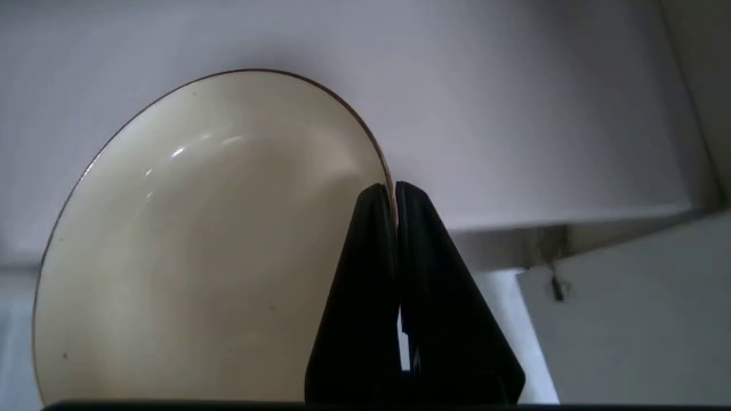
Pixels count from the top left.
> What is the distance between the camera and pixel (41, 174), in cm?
21 centimetres.
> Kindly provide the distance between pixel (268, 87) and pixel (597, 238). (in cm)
27 centimetres.
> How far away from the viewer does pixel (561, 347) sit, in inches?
16 inches.
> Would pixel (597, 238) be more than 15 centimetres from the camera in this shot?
Yes.
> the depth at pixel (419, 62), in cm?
21 centimetres.
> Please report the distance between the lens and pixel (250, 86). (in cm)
16 centimetres.
